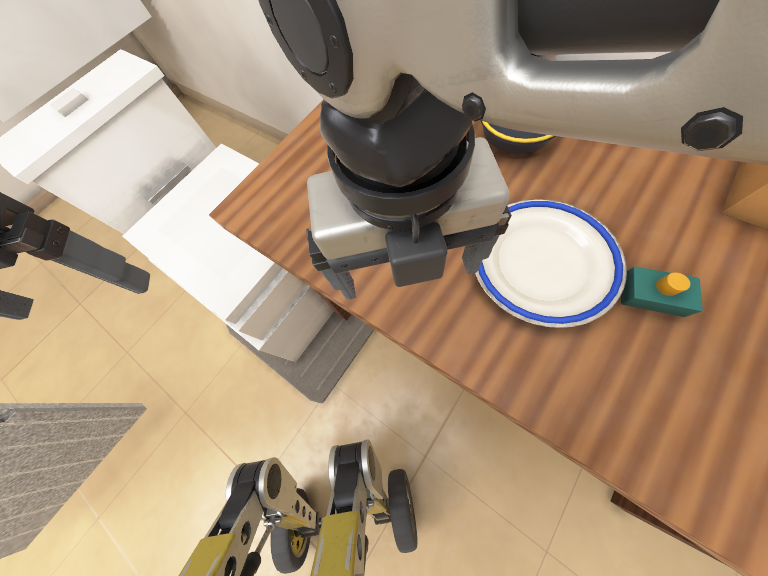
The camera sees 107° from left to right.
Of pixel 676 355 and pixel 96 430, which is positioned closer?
pixel 676 355

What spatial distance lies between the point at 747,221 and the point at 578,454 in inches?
17.74

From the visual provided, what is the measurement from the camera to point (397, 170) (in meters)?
0.108

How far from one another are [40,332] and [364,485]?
1884mm

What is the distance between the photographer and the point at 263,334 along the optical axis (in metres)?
0.928

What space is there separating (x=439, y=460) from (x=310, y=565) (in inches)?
21.76

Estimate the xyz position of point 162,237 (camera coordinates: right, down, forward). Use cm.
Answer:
(-70.8, -16.1, 91.0)

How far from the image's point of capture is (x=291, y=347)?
111.3cm

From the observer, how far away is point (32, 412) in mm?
735

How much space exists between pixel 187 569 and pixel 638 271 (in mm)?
858

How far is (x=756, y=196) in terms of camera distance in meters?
0.408

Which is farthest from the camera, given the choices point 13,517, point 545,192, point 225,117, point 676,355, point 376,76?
point 225,117

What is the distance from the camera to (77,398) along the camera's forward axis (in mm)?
1282

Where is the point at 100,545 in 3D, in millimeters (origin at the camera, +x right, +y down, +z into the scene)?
(-1052, 956, 1057)

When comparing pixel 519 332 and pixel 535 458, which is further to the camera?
pixel 535 458

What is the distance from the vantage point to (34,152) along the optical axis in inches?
29.81

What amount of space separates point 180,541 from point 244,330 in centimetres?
88.1

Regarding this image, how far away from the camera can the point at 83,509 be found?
1109 millimetres

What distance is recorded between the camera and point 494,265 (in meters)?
0.448

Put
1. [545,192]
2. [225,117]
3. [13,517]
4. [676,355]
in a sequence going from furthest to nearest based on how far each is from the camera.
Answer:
[225,117], [13,517], [545,192], [676,355]

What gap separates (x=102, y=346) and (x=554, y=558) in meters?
2.028

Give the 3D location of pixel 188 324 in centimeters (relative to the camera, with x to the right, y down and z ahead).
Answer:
(-93.1, 17.4, 135.6)

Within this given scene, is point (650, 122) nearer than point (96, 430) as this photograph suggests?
Yes
